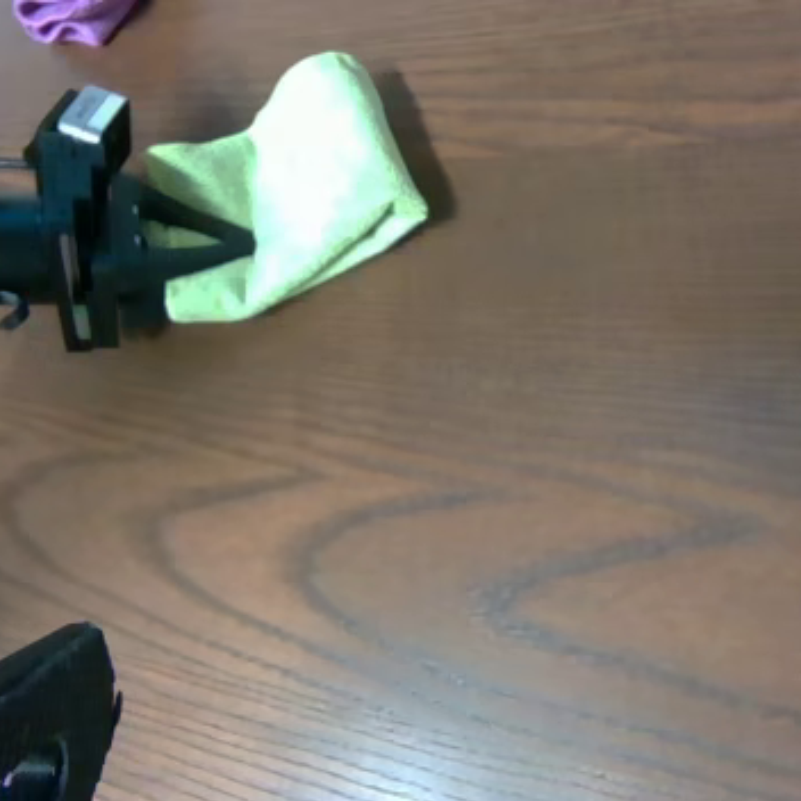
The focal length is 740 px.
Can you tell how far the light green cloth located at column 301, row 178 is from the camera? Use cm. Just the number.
37.6
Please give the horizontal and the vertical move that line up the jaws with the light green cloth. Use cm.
8.3 to the left / 2.1 up
